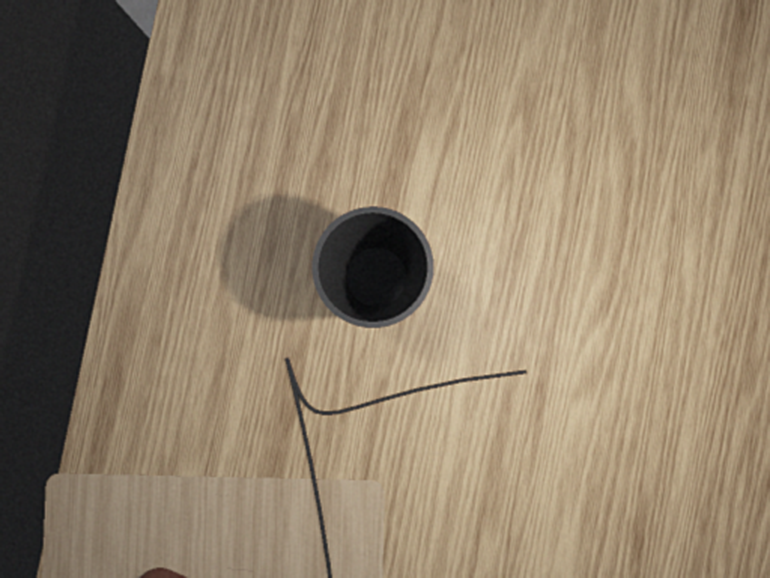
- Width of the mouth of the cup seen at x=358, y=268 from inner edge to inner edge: 8cm
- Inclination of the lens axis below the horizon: 89°
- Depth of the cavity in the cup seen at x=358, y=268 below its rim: 14cm
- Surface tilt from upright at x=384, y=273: 90°
